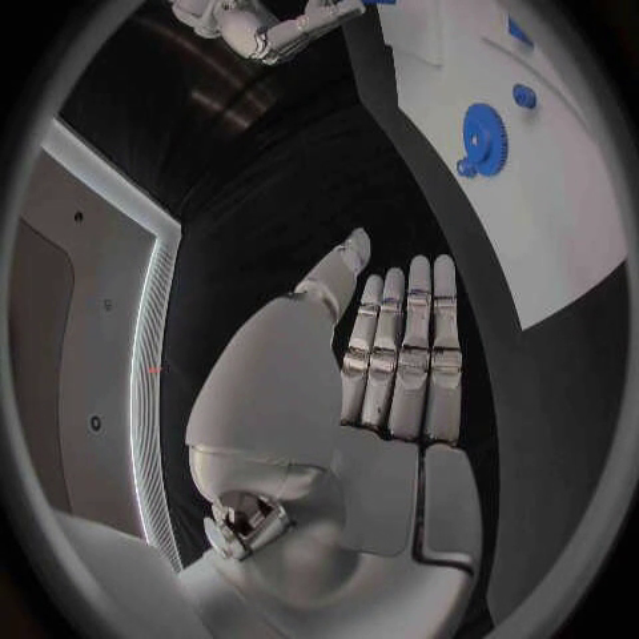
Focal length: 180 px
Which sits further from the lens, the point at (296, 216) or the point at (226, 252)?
point at (226, 252)
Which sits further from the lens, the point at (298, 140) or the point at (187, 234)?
point at (187, 234)
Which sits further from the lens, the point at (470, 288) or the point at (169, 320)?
point at (169, 320)
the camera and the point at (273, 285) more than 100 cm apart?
no
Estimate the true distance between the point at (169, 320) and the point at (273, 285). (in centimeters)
115.8
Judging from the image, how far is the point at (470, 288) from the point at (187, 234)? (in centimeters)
191.1
